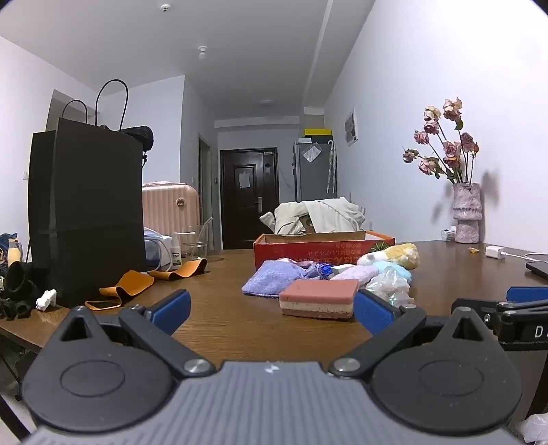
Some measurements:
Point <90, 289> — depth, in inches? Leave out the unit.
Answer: 14.3
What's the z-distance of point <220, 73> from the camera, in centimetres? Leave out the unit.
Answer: 286.9
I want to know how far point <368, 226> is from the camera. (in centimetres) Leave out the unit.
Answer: 224.8
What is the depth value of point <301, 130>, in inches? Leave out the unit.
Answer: 174.0
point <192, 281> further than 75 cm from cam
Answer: Nope.
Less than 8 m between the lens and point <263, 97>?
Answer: Yep.
